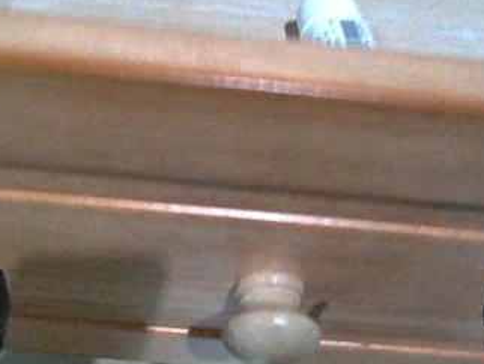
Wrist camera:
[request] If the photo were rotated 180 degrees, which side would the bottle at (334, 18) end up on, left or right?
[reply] left
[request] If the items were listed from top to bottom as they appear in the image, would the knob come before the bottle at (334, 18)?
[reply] no
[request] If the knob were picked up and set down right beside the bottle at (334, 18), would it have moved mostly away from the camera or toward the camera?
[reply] away from the camera
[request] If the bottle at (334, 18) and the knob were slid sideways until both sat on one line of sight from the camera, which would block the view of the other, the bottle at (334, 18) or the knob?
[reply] the knob
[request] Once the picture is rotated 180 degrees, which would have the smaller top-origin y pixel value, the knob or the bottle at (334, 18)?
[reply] the knob
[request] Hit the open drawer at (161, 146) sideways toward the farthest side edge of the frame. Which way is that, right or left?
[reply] right
